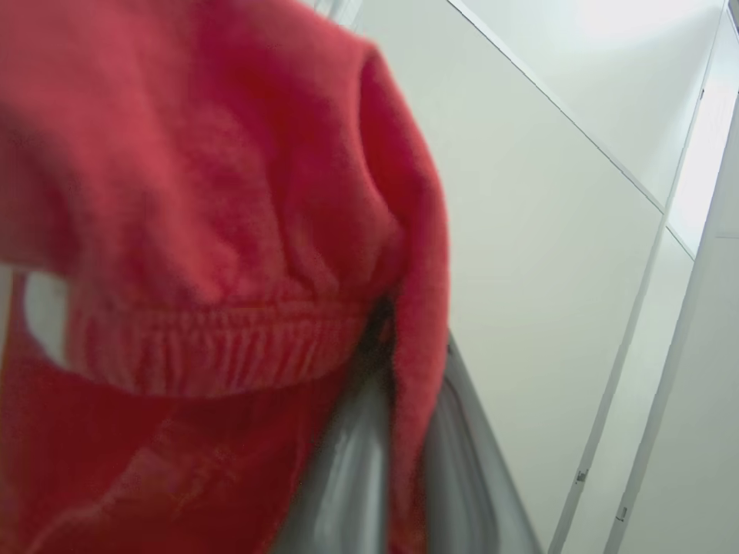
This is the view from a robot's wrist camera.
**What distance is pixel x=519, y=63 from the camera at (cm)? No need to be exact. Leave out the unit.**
67

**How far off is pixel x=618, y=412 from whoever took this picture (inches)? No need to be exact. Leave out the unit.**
39

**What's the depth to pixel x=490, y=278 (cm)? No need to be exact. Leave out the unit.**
75

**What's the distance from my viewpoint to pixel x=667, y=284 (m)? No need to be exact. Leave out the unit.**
1.00

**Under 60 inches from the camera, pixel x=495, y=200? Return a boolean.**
True

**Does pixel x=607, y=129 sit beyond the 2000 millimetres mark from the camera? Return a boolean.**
False

